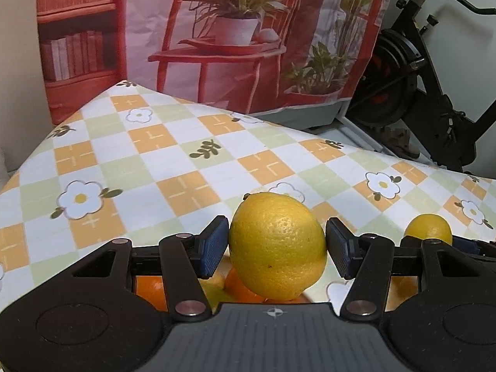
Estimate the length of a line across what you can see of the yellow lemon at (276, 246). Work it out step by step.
True size ~ 4.7 cm
Opposite edges: (229, 251), (325, 241)
Apparent size = sqrt((325 - 229)**2 + (251 - 241)**2) = 97 px
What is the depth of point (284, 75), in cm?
100.8
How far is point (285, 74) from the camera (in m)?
1.005
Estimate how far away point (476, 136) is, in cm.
101.6
